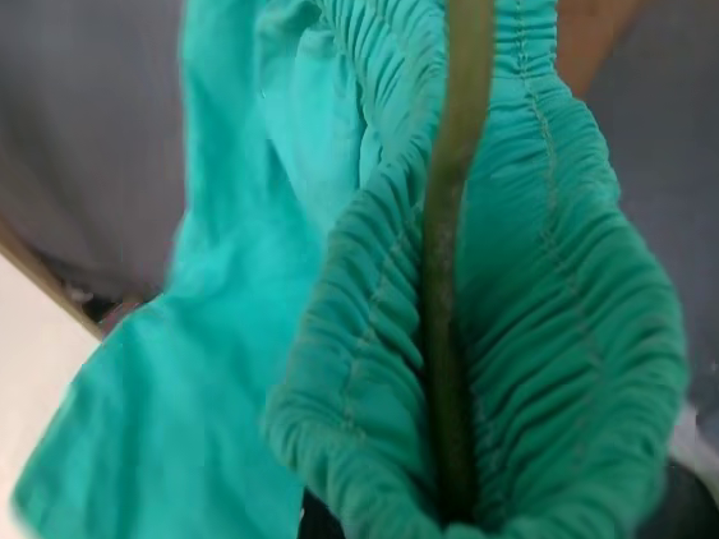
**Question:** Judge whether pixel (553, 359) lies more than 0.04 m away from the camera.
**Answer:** Yes.

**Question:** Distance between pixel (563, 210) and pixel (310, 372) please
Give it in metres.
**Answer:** 0.046 m.

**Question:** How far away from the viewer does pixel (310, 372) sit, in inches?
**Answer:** 2.4 in.

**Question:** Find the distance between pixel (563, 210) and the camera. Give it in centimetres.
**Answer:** 7.8 cm.

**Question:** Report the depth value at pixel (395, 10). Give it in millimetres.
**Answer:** 99 mm.

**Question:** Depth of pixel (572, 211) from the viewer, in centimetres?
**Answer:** 7.7 cm.

